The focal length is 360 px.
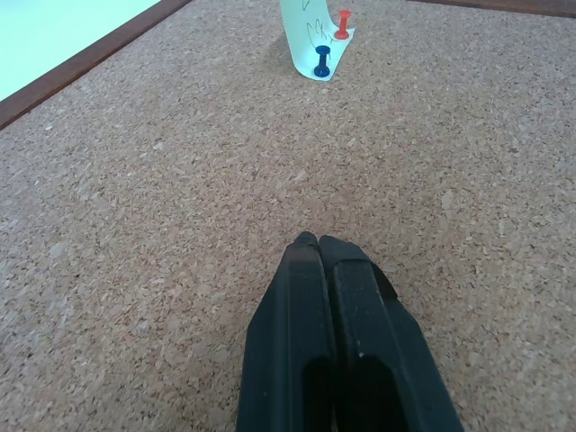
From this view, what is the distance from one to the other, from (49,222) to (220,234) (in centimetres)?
6.3

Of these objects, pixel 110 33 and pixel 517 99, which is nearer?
pixel 517 99

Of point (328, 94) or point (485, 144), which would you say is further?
point (328, 94)

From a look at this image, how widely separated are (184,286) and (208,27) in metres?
0.167

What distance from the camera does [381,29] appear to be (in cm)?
18.5

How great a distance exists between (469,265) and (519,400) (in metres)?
0.035

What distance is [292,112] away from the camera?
0.485 feet

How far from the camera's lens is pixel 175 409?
3.30 inches

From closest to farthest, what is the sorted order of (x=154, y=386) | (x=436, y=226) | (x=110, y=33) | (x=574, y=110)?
(x=154, y=386)
(x=436, y=226)
(x=574, y=110)
(x=110, y=33)

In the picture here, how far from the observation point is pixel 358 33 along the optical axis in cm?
18.4

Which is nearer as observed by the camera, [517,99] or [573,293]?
[573,293]

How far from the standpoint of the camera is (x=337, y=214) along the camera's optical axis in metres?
0.114

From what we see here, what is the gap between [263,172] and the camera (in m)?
0.128

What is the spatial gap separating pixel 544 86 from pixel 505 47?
33mm

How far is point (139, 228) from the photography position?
0.387 feet

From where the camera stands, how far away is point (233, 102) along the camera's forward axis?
0.513ft

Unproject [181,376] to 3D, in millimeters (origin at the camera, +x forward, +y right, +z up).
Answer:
(88, -27, -40)

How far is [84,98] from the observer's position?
171 millimetres

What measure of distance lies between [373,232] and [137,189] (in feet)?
0.280

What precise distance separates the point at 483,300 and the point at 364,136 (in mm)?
72

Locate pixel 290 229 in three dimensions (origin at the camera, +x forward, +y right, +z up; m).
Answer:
(0.112, 0.001, -0.003)

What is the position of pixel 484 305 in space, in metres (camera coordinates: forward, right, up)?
(0.092, 0.051, -0.023)

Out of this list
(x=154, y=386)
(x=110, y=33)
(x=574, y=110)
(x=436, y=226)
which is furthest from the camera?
(x=110, y=33)
